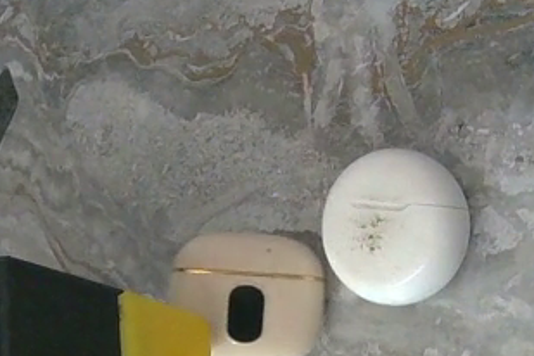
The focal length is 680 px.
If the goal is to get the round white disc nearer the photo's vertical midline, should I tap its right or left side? Right
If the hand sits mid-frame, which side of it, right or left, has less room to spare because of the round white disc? Right
